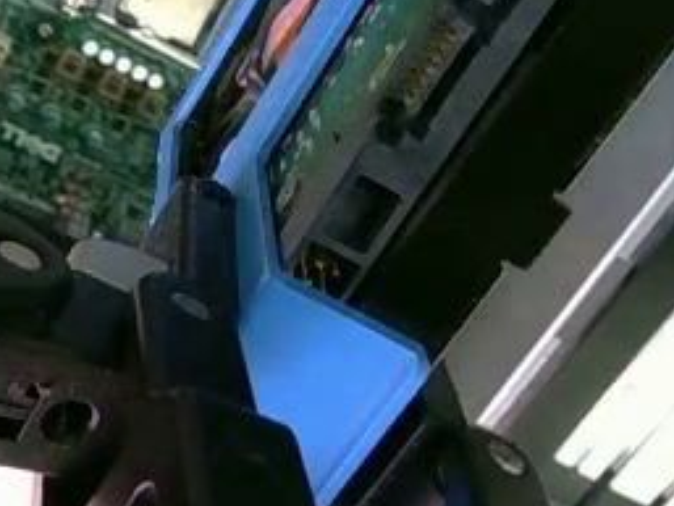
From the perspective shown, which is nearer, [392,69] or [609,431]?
[392,69]

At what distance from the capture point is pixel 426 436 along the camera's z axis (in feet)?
0.435

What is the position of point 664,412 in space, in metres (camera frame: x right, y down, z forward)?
(0.173, 0.086, 0.570)

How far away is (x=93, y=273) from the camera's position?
0.394 ft

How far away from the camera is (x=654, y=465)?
1.914 ft

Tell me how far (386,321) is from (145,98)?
1.008ft

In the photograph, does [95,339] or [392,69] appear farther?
[392,69]

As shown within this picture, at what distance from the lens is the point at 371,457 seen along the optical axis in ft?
0.451

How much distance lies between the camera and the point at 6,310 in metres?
0.099

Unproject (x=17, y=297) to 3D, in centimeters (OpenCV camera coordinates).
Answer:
(-3.2, 0.4, 10.1)

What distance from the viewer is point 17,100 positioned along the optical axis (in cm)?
41.8

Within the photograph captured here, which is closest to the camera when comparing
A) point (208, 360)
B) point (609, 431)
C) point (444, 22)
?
point (208, 360)

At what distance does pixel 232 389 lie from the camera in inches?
4.12

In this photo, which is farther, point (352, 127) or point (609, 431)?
point (609, 431)

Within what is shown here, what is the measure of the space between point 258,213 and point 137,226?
1.042ft

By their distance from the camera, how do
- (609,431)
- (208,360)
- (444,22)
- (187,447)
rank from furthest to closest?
(609,431)
(444,22)
(208,360)
(187,447)

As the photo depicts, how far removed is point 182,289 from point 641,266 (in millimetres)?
231

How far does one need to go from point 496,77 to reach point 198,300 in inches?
1.87

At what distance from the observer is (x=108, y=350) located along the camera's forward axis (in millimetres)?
110

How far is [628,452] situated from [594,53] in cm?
48.1

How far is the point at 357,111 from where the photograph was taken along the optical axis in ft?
0.470

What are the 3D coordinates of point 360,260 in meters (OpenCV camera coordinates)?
(0.003, 0.001, 0.141)
